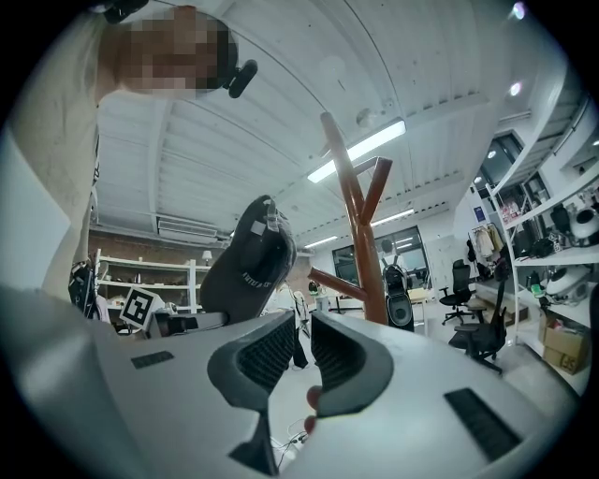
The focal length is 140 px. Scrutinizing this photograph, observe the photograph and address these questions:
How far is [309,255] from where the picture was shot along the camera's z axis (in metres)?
5.406

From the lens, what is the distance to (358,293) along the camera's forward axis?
182mm

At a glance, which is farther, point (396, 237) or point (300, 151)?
point (396, 237)

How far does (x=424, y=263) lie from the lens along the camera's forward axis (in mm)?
3815

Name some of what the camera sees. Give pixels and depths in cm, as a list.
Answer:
- stand [359, 243]: 19.9 cm
- cap [248, 257]: 28.3 cm

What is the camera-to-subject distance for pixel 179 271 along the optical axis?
2.718m

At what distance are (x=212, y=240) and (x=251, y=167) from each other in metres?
2.446

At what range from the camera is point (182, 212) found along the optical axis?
7.898ft

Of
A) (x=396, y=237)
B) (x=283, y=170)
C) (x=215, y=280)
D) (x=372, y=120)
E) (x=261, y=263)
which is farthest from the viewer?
(x=396, y=237)

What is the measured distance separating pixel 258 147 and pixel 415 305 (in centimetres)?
539.6

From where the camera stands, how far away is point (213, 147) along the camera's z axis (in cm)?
133.7

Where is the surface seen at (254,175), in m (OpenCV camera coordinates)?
(-0.726, -1.010, 1.931)

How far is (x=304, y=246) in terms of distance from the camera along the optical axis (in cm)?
491.1

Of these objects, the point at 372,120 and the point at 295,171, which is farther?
the point at 295,171

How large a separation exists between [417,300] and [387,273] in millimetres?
1002

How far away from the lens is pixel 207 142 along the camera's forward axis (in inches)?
49.22

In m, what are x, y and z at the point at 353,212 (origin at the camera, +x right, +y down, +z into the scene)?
(0.079, -0.047, 0.211)

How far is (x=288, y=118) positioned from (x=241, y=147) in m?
0.657
